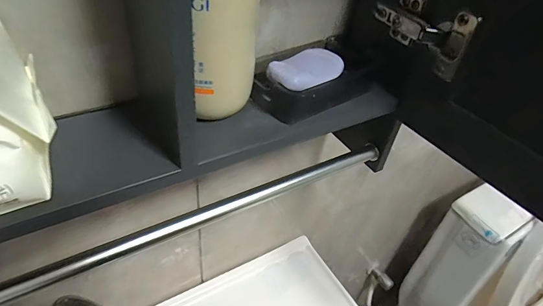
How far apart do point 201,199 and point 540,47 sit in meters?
0.406

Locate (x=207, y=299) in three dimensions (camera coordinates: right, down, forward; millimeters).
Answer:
(-118, 268, 674)

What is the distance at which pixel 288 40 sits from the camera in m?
0.417

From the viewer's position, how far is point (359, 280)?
1.323 meters

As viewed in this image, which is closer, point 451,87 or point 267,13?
point 451,87

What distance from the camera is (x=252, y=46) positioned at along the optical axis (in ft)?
1.042

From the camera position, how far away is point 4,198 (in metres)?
0.227

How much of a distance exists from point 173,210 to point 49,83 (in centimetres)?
25.4

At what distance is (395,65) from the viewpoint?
39.1 cm

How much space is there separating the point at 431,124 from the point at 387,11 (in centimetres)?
12.3

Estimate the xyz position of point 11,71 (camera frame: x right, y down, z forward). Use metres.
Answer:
(-0.174, -0.054, 0.246)

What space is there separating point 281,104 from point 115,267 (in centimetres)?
35.1

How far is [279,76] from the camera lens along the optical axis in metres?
0.361

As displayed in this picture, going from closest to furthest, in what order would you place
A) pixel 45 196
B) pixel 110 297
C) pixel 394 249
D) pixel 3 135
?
pixel 3 135 < pixel 45 196 < pixel 110 297 < pixel 394 249

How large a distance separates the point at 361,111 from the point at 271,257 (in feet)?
1.349

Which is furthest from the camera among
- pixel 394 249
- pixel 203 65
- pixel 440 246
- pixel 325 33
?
pixel 394 249

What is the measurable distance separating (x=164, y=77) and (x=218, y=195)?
0.244 meters

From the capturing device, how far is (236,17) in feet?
0.934

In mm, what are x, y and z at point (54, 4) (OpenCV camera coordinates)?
(-170, -116, 289)

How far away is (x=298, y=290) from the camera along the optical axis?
0.662m

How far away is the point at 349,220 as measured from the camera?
0.824m

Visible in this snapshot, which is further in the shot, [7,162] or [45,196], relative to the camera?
[45,196]

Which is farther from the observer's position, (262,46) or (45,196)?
(262,46)
